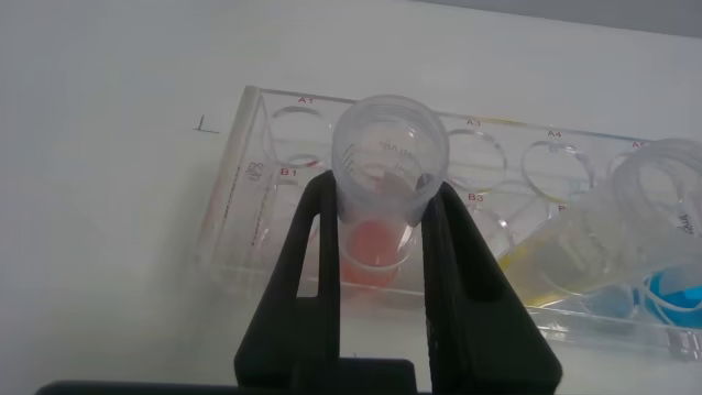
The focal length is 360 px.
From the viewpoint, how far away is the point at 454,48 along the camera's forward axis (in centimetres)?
27.9

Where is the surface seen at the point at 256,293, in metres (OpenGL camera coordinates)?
(-0.050, -0.051, -0.190)

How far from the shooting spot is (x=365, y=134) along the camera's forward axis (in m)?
0.11

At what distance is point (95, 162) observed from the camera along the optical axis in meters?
0.22

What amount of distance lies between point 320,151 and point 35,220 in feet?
0.56

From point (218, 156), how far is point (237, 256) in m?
0.07

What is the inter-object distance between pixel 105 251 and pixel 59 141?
0.288 ft

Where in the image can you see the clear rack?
(247,188)

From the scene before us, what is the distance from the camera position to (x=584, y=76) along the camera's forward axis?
0.27 metres

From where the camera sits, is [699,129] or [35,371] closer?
[35,371]

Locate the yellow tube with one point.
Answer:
(581, 248)

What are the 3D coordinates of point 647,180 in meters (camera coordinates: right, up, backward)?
(0.082, 0.005, -0.098)

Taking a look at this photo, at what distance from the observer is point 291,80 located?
10.13 inches

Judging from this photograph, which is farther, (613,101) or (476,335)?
(613,101)

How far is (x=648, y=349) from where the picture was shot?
0.18 metres

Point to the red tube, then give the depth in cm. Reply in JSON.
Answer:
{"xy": [383, 165], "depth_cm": 11.9}

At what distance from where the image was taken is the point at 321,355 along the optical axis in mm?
68

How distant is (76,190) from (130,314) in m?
0.09

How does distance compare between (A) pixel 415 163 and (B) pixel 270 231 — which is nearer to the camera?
(A) pixel 415 163

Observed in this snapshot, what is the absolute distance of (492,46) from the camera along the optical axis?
11.09 inches
